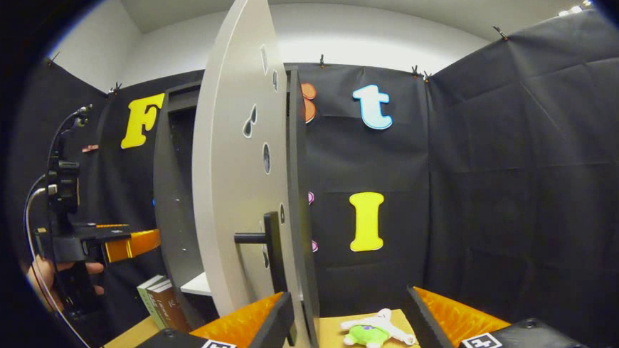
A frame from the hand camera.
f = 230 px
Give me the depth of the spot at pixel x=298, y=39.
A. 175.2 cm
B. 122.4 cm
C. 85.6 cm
B
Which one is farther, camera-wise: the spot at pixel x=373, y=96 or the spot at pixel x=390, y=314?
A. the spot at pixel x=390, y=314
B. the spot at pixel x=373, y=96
B
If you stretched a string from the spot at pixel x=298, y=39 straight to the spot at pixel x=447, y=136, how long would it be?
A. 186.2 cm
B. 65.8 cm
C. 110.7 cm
C
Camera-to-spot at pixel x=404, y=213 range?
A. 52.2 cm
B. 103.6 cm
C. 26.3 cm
B
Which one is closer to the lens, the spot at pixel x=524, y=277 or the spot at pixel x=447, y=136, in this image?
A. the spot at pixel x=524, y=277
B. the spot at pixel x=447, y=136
A
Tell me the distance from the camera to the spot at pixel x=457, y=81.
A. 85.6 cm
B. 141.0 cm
A
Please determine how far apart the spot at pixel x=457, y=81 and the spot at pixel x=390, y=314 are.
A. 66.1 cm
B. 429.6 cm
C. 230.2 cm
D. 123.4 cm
D
